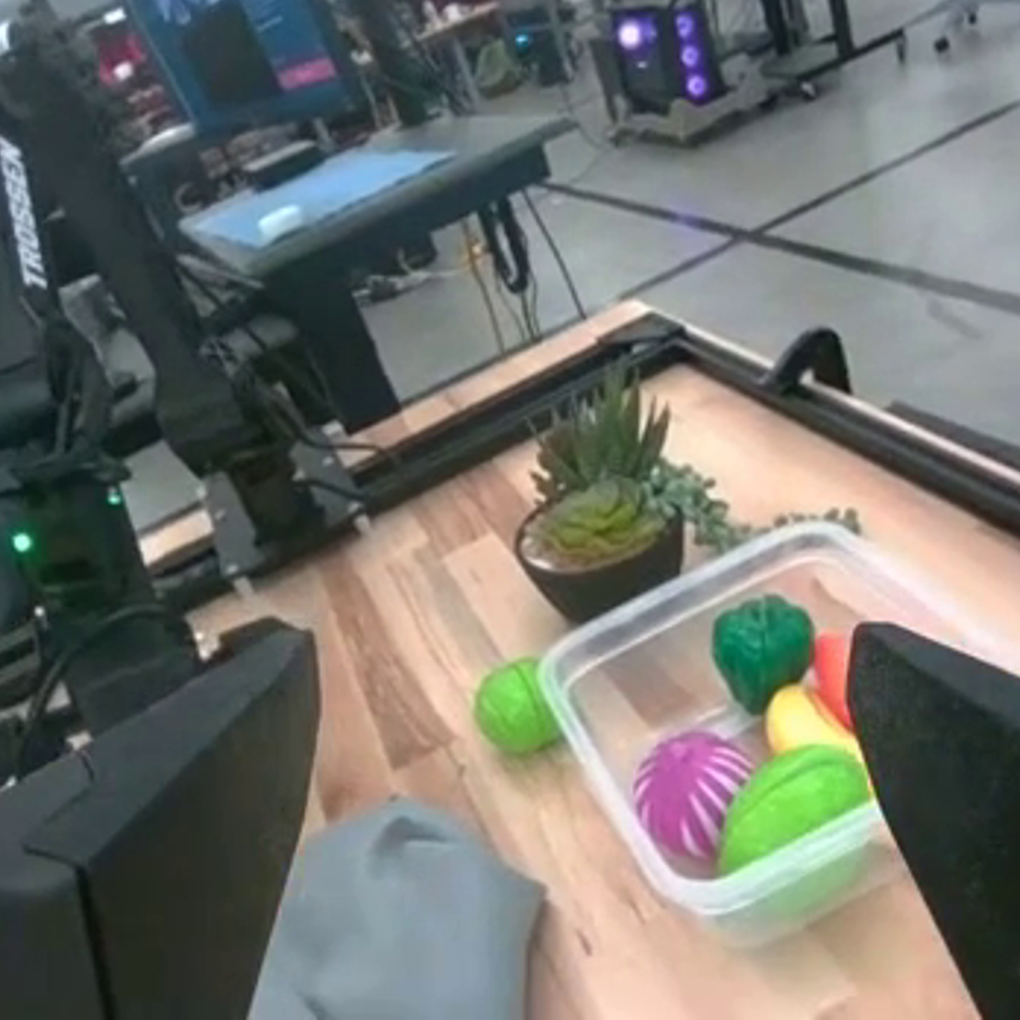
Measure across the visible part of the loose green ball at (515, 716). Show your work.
Physical span ≈ 4.8 cm
Edges: (499, 666), (528, 756)
Apparent span = √((528 - 499)² + (756 - 666)²) = 95 px
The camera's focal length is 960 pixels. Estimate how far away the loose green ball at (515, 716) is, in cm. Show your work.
Depth = focal length × physical span / apparent span = 960 × 4.8 / 95 = 48.5 cm
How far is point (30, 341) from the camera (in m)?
0.485
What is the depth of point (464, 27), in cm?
478.9
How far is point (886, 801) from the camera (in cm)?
9.8
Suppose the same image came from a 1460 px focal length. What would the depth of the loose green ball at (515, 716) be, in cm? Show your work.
Depth = focal length × physical span / apparent span = 1460 × 4.8 / 95 = 73.8 cm
